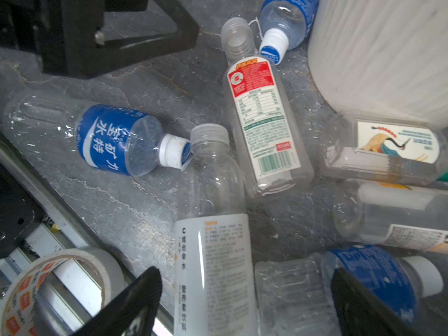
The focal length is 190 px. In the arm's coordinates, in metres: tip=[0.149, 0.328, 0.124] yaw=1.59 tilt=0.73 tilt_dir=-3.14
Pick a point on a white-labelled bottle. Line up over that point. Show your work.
White-labelled bottle: at (215, 292)
Spot straight below the gripper: (243, 255)
Offset right in the picture ≈ -0.020 m
Offset up in the picture ≈ -0.022 m
Picture right, in the arm's axes = (cos(yaw), sin(yaw)) = (cos(1.59), sin(1.59)) = (-0.019, 1.000)
Picture up, in the arm's axes = (-sin(yaw), cos(yaw)) = (-1.000, -0.019)
Move = offset right × picture right + offset up × picture up = -0.020 × (-0.019, 1.000) + (-0.022) × (-1.000, -0.019) = (0.022, -0.020) m
New position = tip + move = (0.149, 0.328) + (0.022, -0.020) = (0.171, 0.308) m
Distance to move = √(0.022² + (-0.020)²) = 0.030 m
Lined up before the move (within 0.02 m)? 0.030 ≥ 0.02, so no
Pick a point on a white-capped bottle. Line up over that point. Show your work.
White-capped bottle: at (271, 151)
Spot straight below the gripper: (243, 255)
Offset right in the picture ≈ 0.023 m
Offset up in the picture ≈ 0.079 m
Picture right, in the arm's axes = (cos(yaw), sin(yaw)) = (cos(1.59), sin(1.59)) = (-0.019, 1.000)
Picture up, in the arm's axes = (-sin(yaw), cos(yaw)) = (-1.000, -0.019)
Move = offset right × picture right + offset up × picture up = 0.023 × (-0.019, 1.000) + 0.079 × (-1.000, -0.019) = (-0.079, 0.021) m
New position = tip + move = (0.149, 0.328) + (-0.079, 0.021) = (0.070, 0.349) m
Distance to move = √((-0.079)² + 0.021²) = 0.082 m
Lined up before the move (within 0.02 m)? 0.082 ≥ 0.02, so no
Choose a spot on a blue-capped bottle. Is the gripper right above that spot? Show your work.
Blue-capped bottle: at (119, 140)
Spot straight below the gripper: (243, 255)
Offset right in the picture ≈ -0.109 m
Offset up in the picture ≈ 0.090 m
Picture right, in the arm's axes = (cos(yaw), sin(yaw)) = (cos(1.59), sin(1.59)) = (-0.019, 1.000)
Picture up, in the arm's axes = (-sin(yaw), cos(yaw)) = (-1.000, -0.019)
Move = offset right × picture right + offset up × picture up = -0.109 × (-0.019, 1.000) + 0.090 × (-1.000, -0.019) = (-0.088, -0.111) m
New position = tip + move = (0.149, 0.328) + (-0.088, -0.111) = (0.061, 0.217) m
Distance to move = √((-0.088)² + (-0.111)²) = 0.142 m
Lined up (within 0.02 m)? 0.142 ≥ 0.02, so no
